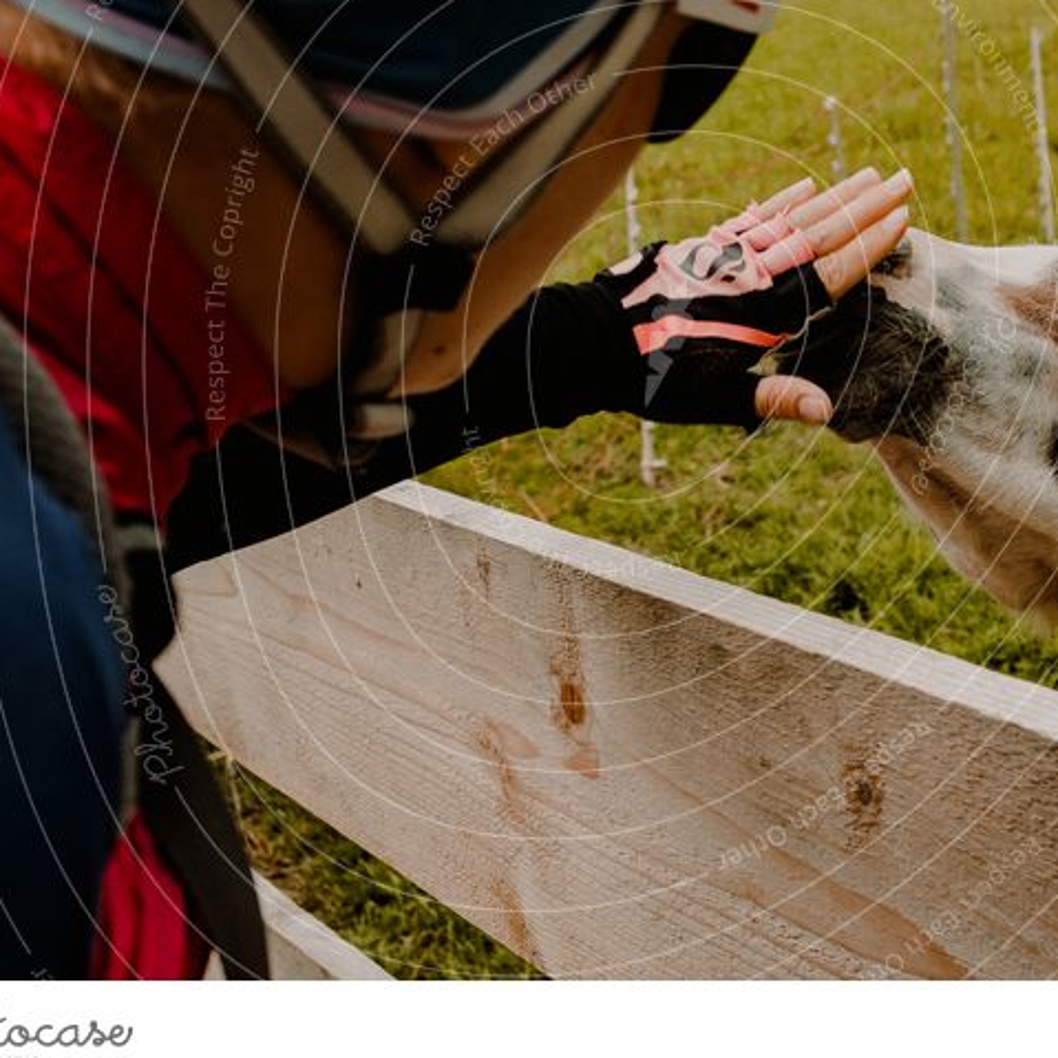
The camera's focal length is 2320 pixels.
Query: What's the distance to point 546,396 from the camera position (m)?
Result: 1.024
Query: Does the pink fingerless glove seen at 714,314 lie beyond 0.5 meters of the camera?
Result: yes
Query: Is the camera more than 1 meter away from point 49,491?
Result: no
